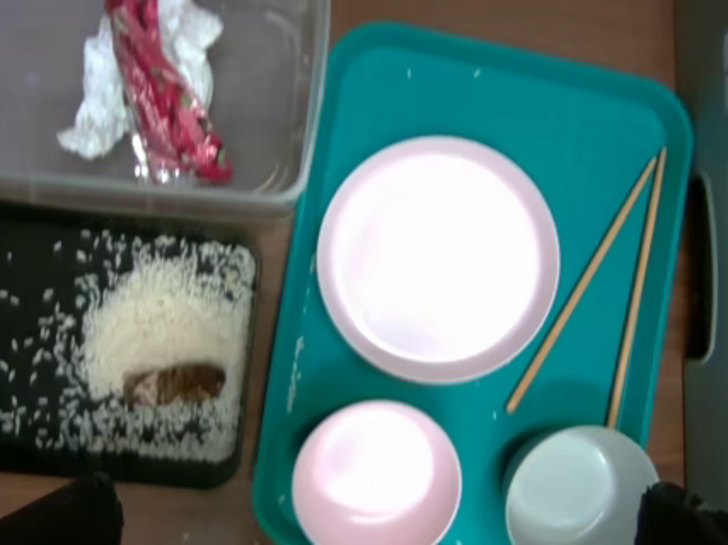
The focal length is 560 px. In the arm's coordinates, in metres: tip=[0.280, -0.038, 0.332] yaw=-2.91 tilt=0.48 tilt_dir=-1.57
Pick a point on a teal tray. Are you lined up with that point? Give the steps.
Teal tray: pixel (578, 118)
Spot straight below the gripper: (330, 357)
Gap right in the image: about 0.200 m
Gap up in the image: about 0.195 m
Image right, in the arm's axes = (cos(yaw), sin(yaw)) = (cos(-2.91), sin(-2.91)) = (-0.973, -0.230)
Image up, in the arm's axes = (-sin(yaw), cos(yaw)) = (0.230, -0.973)
Move = gap right * image right + gap up * image up = 0.200 * (-0.973, -0.230) + 0.195 * (0.230, -0.973) = (-0.150, -0.236) m
New position = tip + move = (0.280, -0.038) + (-0.150, -0.236) = (0.130, -0.274) m
Distance to move = sqrt((-0.150)^2 + (-0.236)^2) = 0.280 m
Lined up (within 0.02 m)? 0.280 >= 0.02, so no
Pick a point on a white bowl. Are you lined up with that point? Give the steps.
White bowl: pixel (439, 237)
Spot straight below the gripper: (330, 357)
Gap right in the image: about 0.084 m
Gap up in the image: about 0.094 m
Image right, in the arm's axes = (cos(yaw), sin(yaw)) = (cos(-2.91), sin(-2.91)) = (-0.973, -0.230)
Image up, in the arm's axes = (-sin(yaw), cos(yaw)) = (0.230, -0.973)
Move = gap right * image right + gap up * image up = 0.084 * (-0.973, -0.230) + 0.094 * (0.230, -0.973) = (-0.060, -0.111) m
New position = tip + move = (0.280, -0.038) + (-0.060, -0.111) = (0.220, -0.149) m
Distance to move = sqrt((-0.060)^2 + (-0.111)^2) = 0.126 m
Lined up (within 0.02 m)? 0.126 >= 0.02, so no
